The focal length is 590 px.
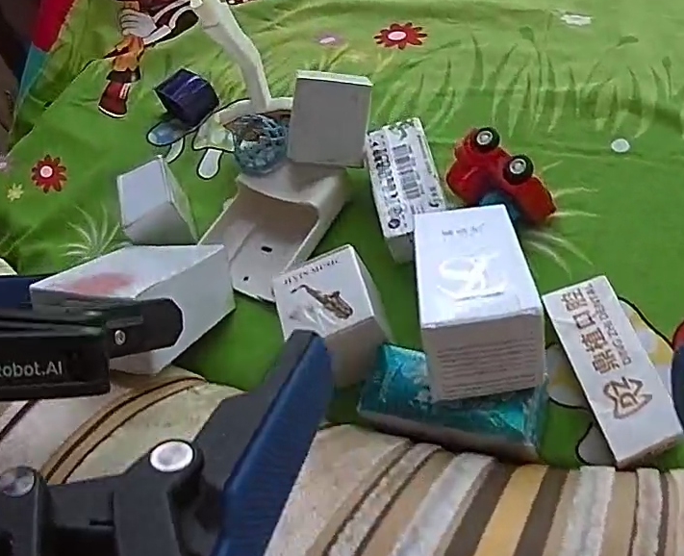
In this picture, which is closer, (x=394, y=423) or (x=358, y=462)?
(x=358, y=462)

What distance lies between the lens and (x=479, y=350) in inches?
7.70

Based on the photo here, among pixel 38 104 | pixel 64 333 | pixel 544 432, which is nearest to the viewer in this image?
pixel 64 333

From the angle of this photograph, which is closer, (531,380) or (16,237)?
(531,380)

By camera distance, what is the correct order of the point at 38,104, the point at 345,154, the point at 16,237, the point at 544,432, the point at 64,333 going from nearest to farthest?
the point at 64,333
the point at 544,432
the point at 345,154
the point at 16,237
the point at 38,104

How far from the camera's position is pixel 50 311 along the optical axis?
17.9cm

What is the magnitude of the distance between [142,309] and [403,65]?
0.253 m

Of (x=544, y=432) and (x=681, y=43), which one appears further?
(x=681, y=43)

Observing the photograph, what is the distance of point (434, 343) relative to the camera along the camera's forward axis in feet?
0.644

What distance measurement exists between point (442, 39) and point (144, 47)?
282 mm

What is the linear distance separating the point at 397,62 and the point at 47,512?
36.5 cm

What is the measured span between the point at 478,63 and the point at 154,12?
334 mm

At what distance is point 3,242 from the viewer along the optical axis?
1.303ft

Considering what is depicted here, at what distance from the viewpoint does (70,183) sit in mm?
412

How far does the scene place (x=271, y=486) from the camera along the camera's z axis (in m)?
0.095

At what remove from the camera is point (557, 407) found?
23.0 cm

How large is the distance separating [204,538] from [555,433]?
0.599ft

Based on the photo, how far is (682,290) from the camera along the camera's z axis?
23.3cm

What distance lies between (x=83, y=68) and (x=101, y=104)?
81mm

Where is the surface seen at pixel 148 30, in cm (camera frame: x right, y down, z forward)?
(-19.5, -22.0, 50.9)

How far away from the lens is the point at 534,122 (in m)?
0.314

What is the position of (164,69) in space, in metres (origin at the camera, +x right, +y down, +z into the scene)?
(-0.159, -0.167, 0.469)

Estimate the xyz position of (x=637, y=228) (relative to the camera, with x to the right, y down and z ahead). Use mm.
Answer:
(140, -22, 258)
